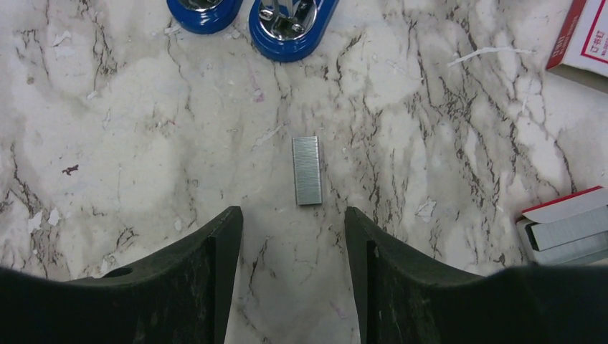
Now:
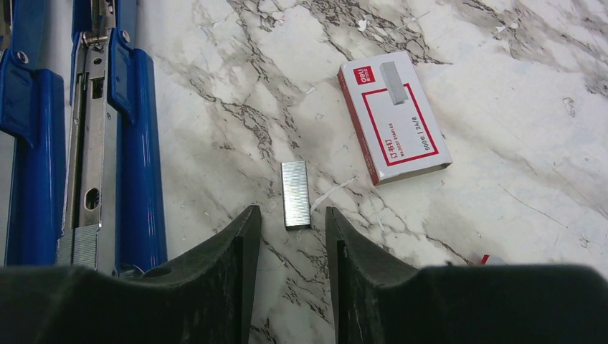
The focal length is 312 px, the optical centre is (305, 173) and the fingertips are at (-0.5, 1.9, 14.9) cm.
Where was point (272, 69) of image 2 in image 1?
out of view
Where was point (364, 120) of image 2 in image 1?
[592, 3]
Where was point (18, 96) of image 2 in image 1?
out of view
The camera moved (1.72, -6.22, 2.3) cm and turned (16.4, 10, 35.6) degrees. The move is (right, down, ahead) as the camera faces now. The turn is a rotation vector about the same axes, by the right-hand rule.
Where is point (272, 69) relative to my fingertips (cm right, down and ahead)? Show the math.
In image 1: out of view, so can't triangulate
Depth ≈ 18.1 cm
Right of the camera = (x - centre x) · depth / focal length = (272 - 305) · 18.1 / 312 = -1.9 cm
Down from the camera = (y - centre y) · depth / focal length = (69 - 173) · 18.1 / 312 = -6.0 cm
Offset = (right, down, depth) - fingertips = (-1.9, -6.0, 18.1) - (-0.5, 1.9, 14.9) = (-1.4, -7.9, 3.2) cm
Between the fingers? no
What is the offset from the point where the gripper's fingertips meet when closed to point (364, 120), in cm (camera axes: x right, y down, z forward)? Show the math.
In image 1: (592, 3)
Lens distortion: small
Corrected for the turn = (592, 3) rotated by (-16.4, -10, -35.6) degrees = (387, 25)
Shift in y = 25 - 120 = -95 px
Pixels from centre = 25 - 173 = -148 px
Depth = (focal length · move down - pixels from centre · move ahead) / shift = (312 · (-6.22) - (-148) · 2.3) / (-95) = (-1940.64 - (-340.4)) / (-95) = -1600.24 / (-95) = 16.8 cm
Right of the camera = (x - centre x) · depth / focal length = (364 - 305) · 16.8 / 312 = 3.2 cm
Down from the camera = (y - centre y) · depth / focal length = (120 - 173) · 16.8 / 312 = -2.9 cm
Offset = (right, down, depth) - fingertips = (3.2, -2.9, 16.8) - (-0.5, 1.9, 14.9) = (3.7, -4.8, 1.9) cm
Between the fingers? no
